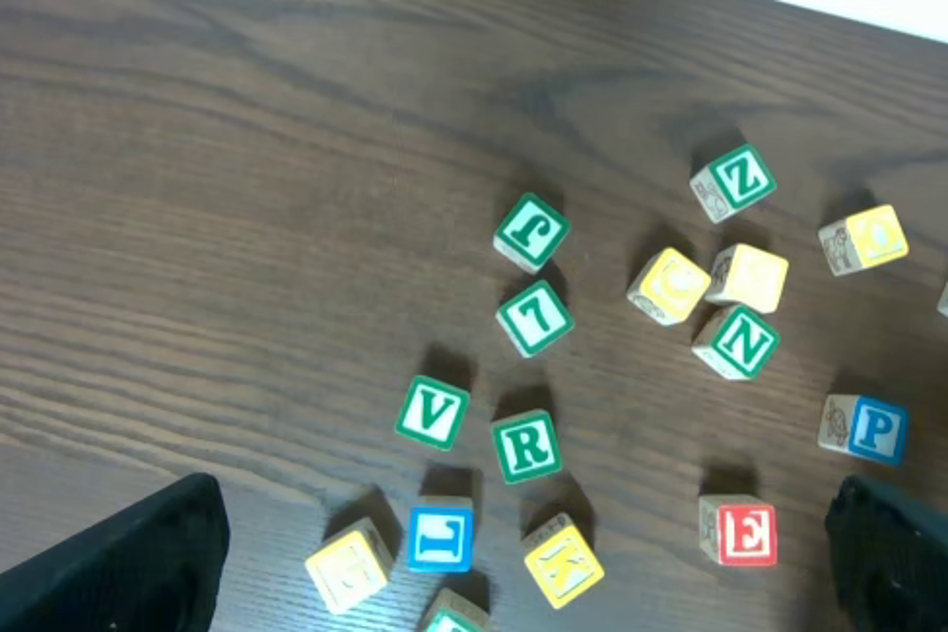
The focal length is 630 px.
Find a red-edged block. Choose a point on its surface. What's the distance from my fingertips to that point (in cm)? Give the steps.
Where the fingertips would meet: at (514, 513), depth ≈ 9.5 cm
Red-edged block: at (739, 541), depth ≈ 32.0 cm
Forward = object depth − fingertip depth = 32.0 − 9.5 = 22.5 cm
Right of the fingertips ≈ 11.2 cm
Down from the fingertips ≈ 9.4 cm
Total distance = √(forward² + right² + down²) = √(22.5² + 11.2² + 9.4²) = 26.8 cm
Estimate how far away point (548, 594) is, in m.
0.310
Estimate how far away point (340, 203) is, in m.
0.360
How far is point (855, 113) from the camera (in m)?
0.392
